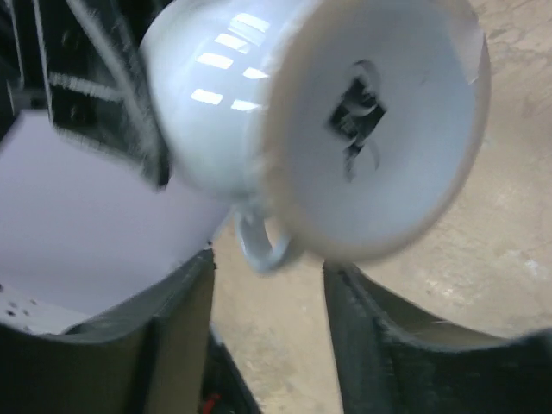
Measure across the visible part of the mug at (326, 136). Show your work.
Physical span ~ 9.3 cm
Endpoints: (166, 136), (481, 136)
Span in pixels = 481 - 166 = 315 px
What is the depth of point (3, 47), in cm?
20.8
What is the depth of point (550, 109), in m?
0.414
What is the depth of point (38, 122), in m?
0.591
